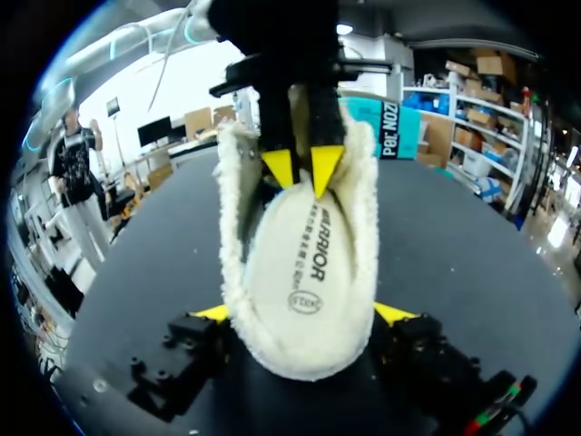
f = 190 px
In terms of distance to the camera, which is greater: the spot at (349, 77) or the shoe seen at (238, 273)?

the spot at (349, 77)

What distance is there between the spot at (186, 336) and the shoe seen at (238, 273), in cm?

3.7 centimetres

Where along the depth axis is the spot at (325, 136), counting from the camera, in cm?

10.6 centimetres

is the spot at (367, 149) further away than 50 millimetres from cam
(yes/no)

yes

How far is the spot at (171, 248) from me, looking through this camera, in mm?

179 millimetres

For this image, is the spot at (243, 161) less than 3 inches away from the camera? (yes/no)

no

